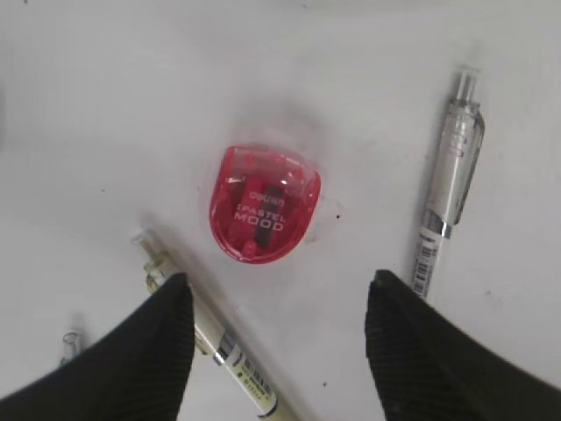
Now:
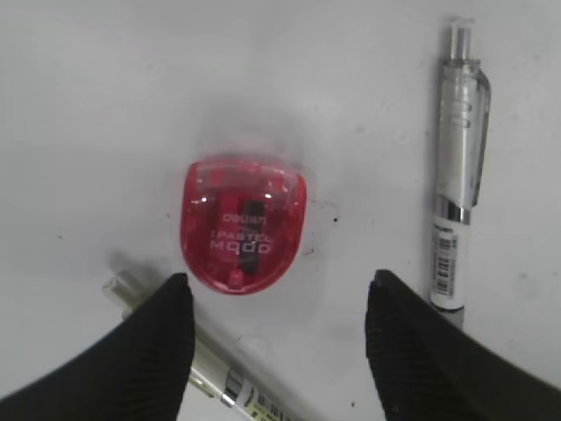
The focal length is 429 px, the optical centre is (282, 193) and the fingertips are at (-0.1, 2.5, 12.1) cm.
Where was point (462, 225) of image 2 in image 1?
[443, 238]
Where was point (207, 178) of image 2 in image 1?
[240, 160]
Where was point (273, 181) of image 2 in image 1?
[294, 172]
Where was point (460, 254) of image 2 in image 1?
[438, 262]
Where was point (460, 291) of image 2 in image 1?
[432, 294]
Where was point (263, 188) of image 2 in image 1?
[284, 177]
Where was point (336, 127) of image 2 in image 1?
[352, 138]
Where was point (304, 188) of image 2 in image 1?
[319, 182]
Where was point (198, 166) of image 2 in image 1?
[235, 149]
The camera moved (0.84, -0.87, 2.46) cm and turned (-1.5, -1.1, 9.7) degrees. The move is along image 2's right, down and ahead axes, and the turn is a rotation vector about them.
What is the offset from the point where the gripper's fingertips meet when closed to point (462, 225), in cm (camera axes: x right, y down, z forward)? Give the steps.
Match in image 1: (443, 238)
Lens distortion: small
Without the rotation = (443, 238) rotated by (1.5, 1.1, -9.7) degrees = (457, 198)
Parallax in y = 198 - 225 = -27 px
Pixels from centre = 198 - 193 = 5 px
Depth = (focal length × move down - pixels from centre × move ahead) / parallax = (429 × (-0.87) - 5 × 2.46) / (-27) = (-373.23 - 12.3) / (-27) = -385.53 / (-27) = 14.3 cm
Right of the camera = (x - centre x) × depth / focal length = (462 - 282) × 14.3 / 429 = 6.0 cm
Down from the camera = (y - centre y) × depth / focal length = (225 - 193) × 14.3 / 429 = 1.1 cm
Offset = (right, down, depth) - fingertips = (6.0, 1.1, 14.3) - (-0.1, 2.5, 12.1) = (6.1, -1.4, 2.2) cm
If I closed now, would that point be between the fingertips? no
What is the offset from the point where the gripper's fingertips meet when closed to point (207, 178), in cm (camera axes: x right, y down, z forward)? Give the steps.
Match in image 1: (240, 160)
Lens distortion: small
Without the rotation = (240, 160) rotated by (1.5, 1.1, -9.7) degrees = (242, 156)
Parallax in x = 242 - 207 = 35 px
Pixels from centre = 242 - 282 = -40 px
Depth = (focal length × move right - pixels from centre × move ahead) / parallax = (429 × 0.84 - (-40) × 2.46) / 35 = (360.36 - (-98.4)) / 35 = 458.76 / 35 = 13.1 cm
Right of the camera = (x - centre x) × depth / focal length = (207 - 282) × 13.1 / 429 = -2.3 cm
Down from the camera = (y - centre y) × depth / focal length = (178 - 193) × 13.1 / 429 = -0.5 cm
Offset = (right, down, depth) - fingertips = (-2.3, -0.5, 13.1) - (-0.1, 2.5, 12.1) = (-2.2, -3.0, 1.0) cm
If I closed now, would that point be between the fingertips? no
